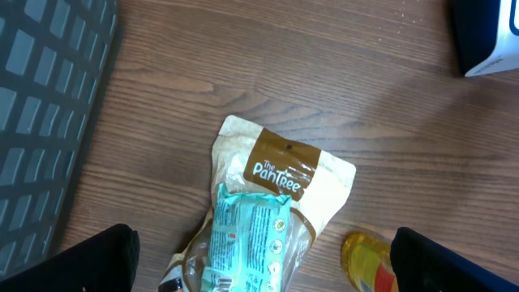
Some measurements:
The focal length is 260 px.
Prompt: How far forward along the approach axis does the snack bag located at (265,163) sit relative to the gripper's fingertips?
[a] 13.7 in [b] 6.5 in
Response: b

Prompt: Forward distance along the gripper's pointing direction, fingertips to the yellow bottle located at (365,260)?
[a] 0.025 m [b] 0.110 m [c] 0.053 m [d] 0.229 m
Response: b

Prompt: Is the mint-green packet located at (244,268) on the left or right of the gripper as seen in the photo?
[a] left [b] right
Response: a

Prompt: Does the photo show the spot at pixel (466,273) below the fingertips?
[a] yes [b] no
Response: a

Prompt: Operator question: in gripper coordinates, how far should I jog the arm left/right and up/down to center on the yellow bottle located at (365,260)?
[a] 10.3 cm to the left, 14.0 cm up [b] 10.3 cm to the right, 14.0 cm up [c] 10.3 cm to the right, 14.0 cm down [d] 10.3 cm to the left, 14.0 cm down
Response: c

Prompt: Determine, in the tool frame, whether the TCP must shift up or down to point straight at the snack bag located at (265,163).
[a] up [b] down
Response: b

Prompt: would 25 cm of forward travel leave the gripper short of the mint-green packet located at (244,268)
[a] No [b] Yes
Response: a

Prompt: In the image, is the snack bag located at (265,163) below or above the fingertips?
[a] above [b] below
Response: a

